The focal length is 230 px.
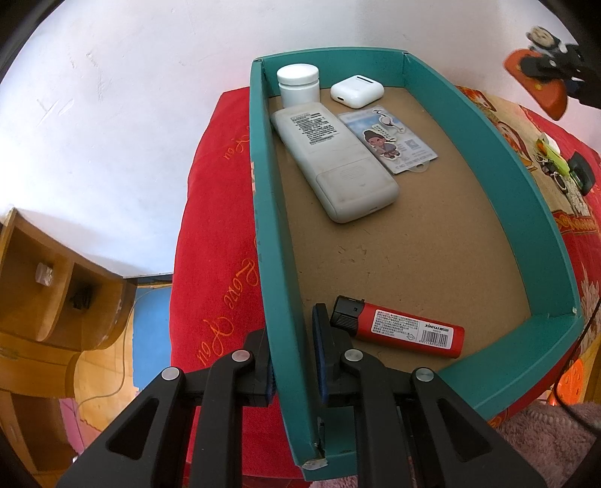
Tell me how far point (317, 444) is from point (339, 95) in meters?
0.264

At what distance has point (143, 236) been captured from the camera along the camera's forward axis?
581 mm

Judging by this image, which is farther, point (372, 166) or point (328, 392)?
point (372, 166)

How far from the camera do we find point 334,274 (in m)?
0.134

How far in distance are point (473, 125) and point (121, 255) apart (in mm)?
964

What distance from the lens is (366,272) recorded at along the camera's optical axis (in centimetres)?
13.2

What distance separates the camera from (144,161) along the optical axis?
347 mm

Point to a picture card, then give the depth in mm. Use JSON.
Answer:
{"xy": [391, 139], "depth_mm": 170}

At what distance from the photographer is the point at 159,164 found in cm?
36.2

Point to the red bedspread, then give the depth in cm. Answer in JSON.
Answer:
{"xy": [214, 244], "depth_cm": 15.9}

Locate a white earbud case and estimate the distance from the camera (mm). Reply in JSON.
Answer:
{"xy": [357, 90], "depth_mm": 181}

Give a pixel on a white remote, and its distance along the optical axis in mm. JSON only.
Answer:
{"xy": [334, 161], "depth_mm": 149}

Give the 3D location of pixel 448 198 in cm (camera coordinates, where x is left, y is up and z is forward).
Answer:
(-11.4, 4.1, 14.7)

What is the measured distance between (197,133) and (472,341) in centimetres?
42.6

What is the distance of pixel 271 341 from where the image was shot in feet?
0.262

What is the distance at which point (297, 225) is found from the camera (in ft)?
0.488

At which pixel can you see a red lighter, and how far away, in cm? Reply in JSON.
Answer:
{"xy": [402, 330], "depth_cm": 10.7}

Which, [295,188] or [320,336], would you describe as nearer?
[320,336]

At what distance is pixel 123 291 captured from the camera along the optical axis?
84.1cm

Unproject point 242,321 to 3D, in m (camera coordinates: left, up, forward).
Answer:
(0.034, -0.042, 0.134)

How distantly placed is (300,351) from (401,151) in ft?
0.552

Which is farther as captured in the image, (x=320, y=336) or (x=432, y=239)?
(x=432, y=239)

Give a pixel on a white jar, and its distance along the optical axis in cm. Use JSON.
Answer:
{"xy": [299, 85], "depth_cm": 17.1}
